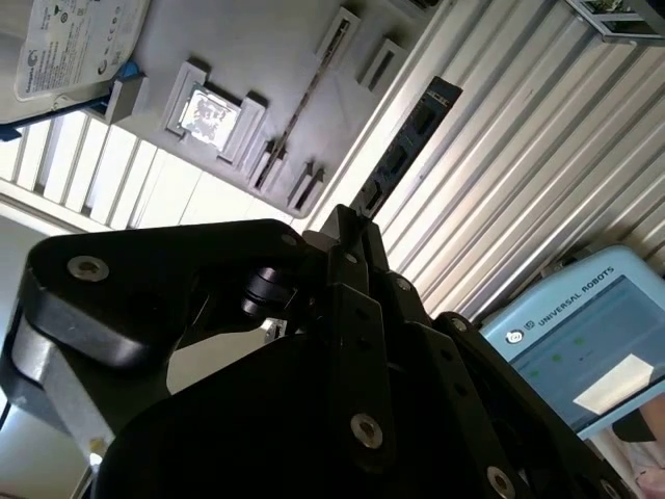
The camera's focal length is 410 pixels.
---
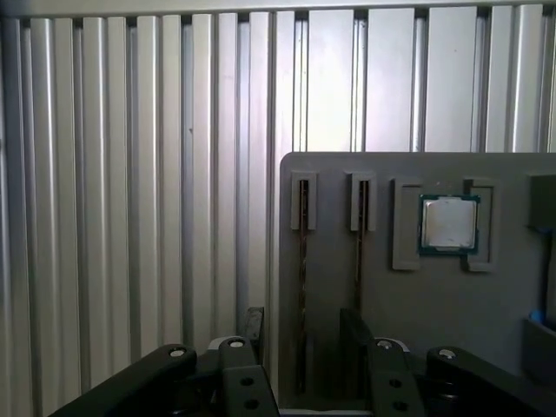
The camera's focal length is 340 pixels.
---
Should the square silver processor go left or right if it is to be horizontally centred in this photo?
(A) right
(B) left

(B) left

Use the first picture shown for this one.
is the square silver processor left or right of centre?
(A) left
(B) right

(A) left

